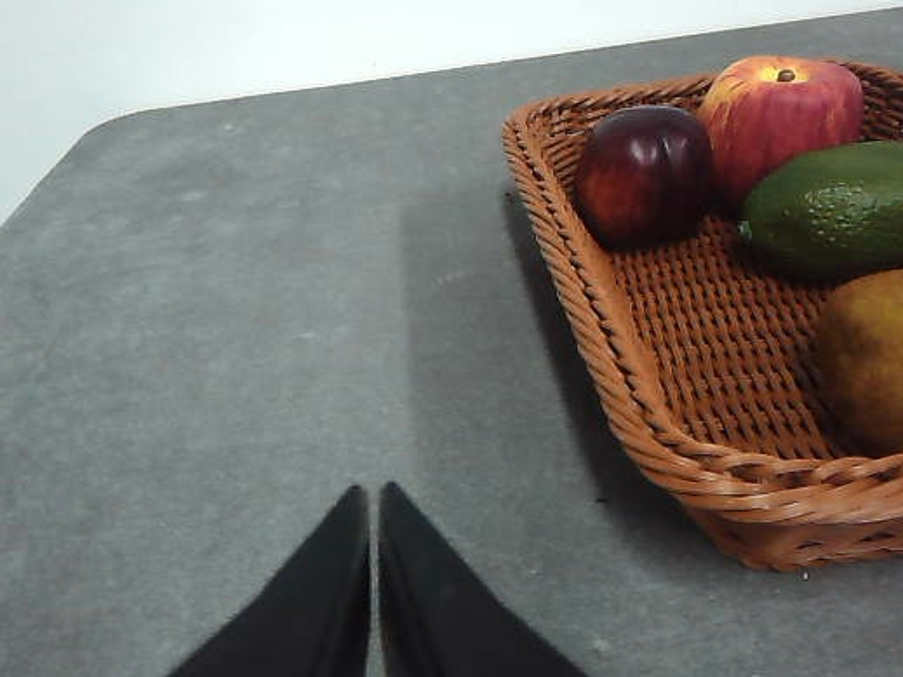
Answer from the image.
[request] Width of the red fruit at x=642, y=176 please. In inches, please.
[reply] 2.3 inches
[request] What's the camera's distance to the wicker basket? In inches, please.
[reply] 12.4 inches
